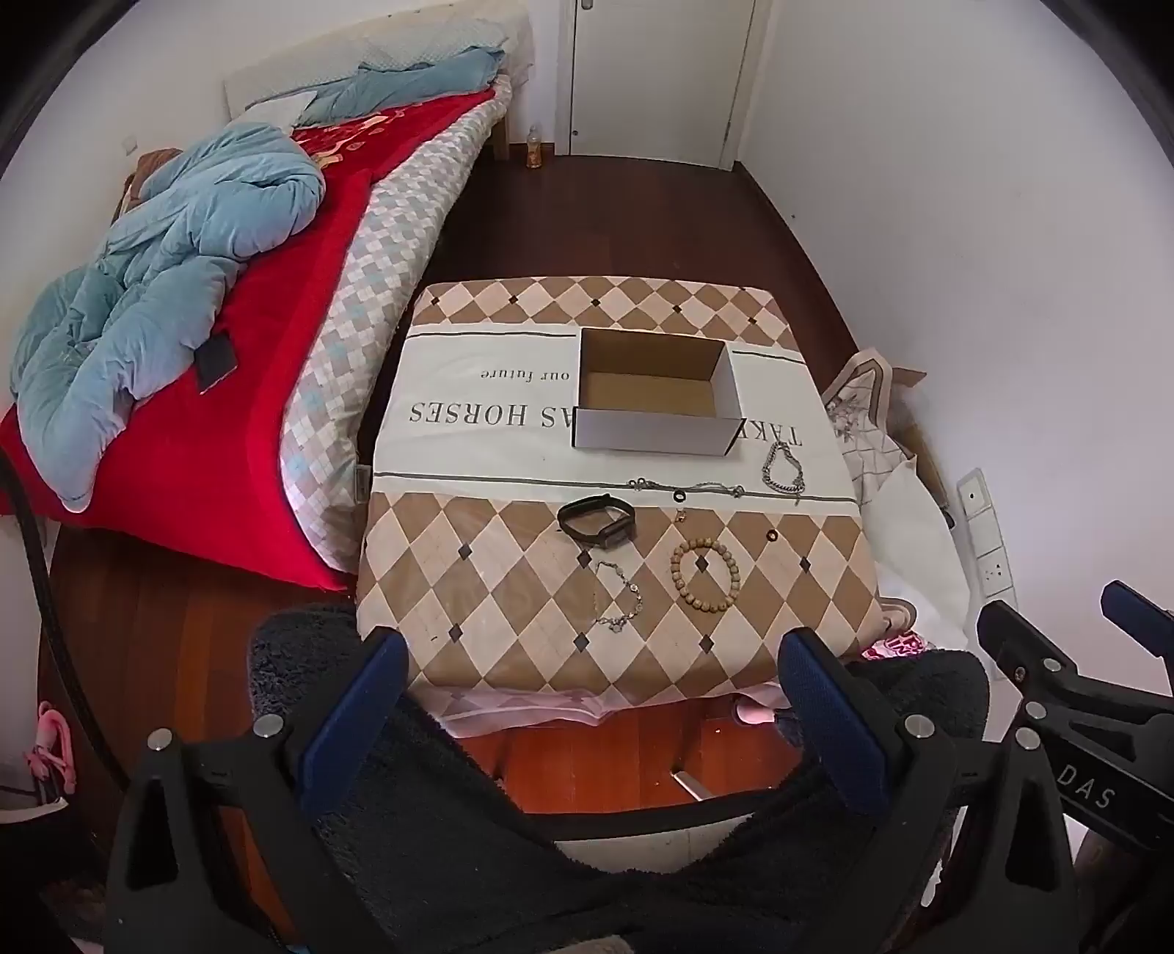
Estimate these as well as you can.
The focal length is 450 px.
- Which one's nearer, the black smartwatch at (621, 528) or the cardboard box at (650, 392)?
[1] the black smartwatch
[2] the cardboard box
- 1
- Estimate the black smartwatch at (621, 528)'s real width, not how big it looks in the image.
[1] 32.9 centimetres
[2] 15.5 centimetres
[3] 7.3 centimetres
[4] 3.4 centimetres
- 3
